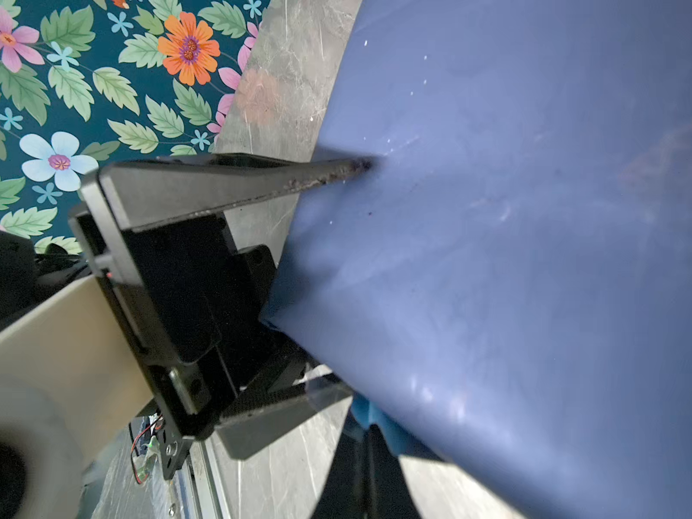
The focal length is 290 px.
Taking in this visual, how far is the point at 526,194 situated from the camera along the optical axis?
2.34 inches

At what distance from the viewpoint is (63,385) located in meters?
0.095

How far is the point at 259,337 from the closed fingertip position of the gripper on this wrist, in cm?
7.9

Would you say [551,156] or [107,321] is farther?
[107,321]

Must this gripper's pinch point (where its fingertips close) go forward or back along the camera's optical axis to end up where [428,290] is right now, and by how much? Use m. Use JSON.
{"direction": "back", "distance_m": 0.024}

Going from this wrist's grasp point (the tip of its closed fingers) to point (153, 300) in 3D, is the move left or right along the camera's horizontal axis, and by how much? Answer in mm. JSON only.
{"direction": "left", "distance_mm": 73}

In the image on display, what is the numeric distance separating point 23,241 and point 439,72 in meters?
0.196

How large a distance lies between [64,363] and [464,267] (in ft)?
0.403

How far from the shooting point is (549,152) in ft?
0.189

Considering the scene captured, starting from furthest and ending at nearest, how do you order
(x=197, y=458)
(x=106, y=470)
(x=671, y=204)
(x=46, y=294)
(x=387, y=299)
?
(x=106, y=470)
(x=197, y=458)
(x=46, y=294)
(x=387, y=299)
(x=671, y=204)

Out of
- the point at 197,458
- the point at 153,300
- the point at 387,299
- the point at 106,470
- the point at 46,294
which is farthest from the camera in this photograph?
the point at 106,470

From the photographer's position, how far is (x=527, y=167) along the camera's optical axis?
0.199ft

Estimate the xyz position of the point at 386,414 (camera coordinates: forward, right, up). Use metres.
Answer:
(0.080, 0.011, -0.040)

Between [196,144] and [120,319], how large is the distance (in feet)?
1.866

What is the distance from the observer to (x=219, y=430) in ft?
0.389

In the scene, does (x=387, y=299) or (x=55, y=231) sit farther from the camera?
(x=55, y=231)

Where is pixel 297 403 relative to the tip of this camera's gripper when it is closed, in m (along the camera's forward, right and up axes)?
(0.020, -0.023, -0.004)

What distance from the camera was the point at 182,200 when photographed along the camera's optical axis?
0.097m

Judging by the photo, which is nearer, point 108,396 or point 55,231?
point 108,396

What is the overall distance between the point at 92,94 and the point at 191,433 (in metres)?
0.589

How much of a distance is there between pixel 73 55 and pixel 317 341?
63.0 centimetres

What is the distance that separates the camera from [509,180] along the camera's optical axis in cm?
6.3

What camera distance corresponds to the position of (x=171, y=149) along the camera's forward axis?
0.572 m

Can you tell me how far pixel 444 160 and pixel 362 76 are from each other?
0.199ft

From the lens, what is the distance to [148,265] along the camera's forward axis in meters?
0.107

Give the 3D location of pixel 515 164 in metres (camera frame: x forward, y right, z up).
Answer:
(0.063, 0.038, 0.020)

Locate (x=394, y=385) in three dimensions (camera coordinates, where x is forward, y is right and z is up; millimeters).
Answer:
(72, 12, -29)
